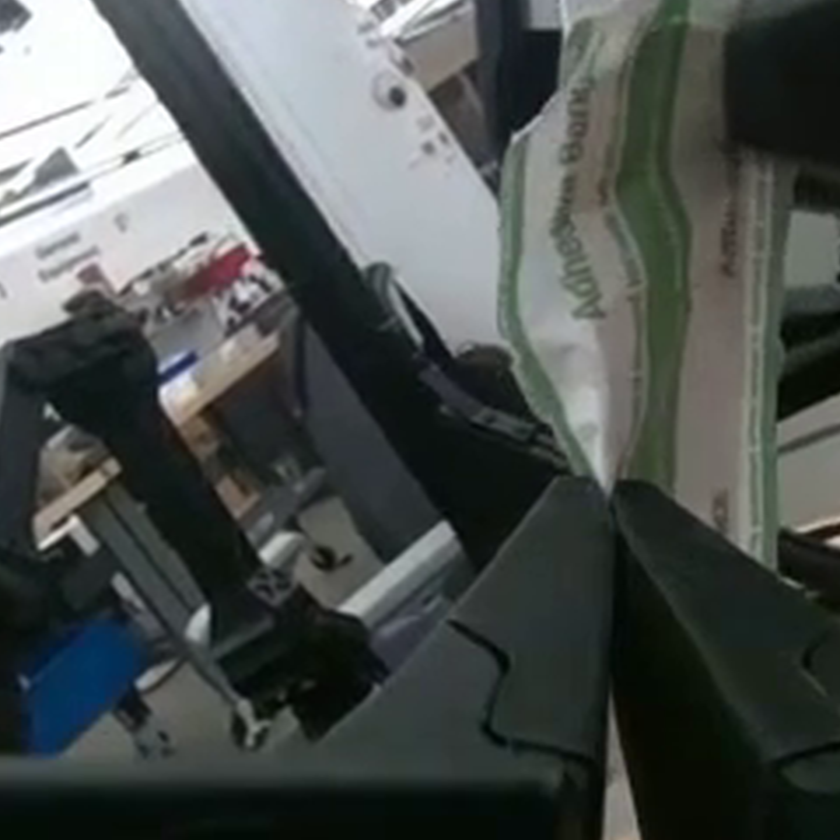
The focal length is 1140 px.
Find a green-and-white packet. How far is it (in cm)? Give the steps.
Location: (642, 295)
Opposite edges: (504, 234), (780, 246)
Apparent span = √((780 - 504)² + (246 - 234)²) = 276 px
Actual span ≈ 2.8 cm
Distance from the camera = focal length · actual span / apparent span = 1140 · 2.8 / 276 = 11.6 cm
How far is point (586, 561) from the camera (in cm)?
8.5
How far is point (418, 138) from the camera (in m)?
3.673
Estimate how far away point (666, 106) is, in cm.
11.0
